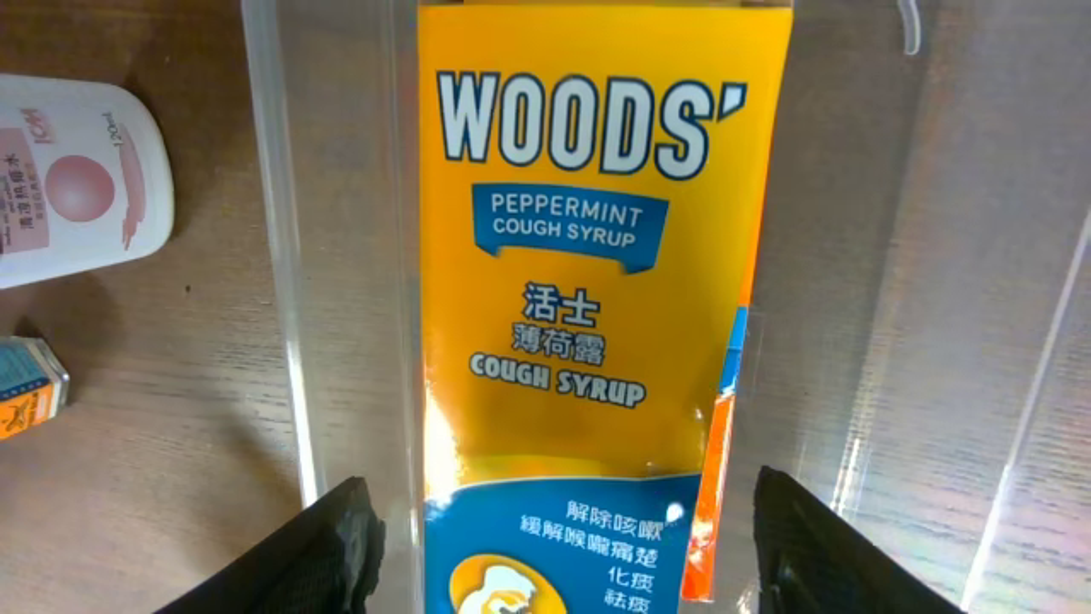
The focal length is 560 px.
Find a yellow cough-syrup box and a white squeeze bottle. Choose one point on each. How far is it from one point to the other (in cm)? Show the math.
Yellow cough-syrup box: at (600, 104), depth: about 8.3 cm
White squeeze bottle: at (86, 169), depth: about 18.2 cm
Difference across the image: about 16.1 cm
Depth difference = 18.2 - 8.3 = 9.9 cm
Distance = sqrt(difference across the image^2 + depth difference^2) = sqrt(16.1^2 + 9.9^2) = 18.9 cm
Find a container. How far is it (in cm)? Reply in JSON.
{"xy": [914, 382], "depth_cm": 16.4}
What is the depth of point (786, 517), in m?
0.08
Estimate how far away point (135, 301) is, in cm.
23.8
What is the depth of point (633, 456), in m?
0.10
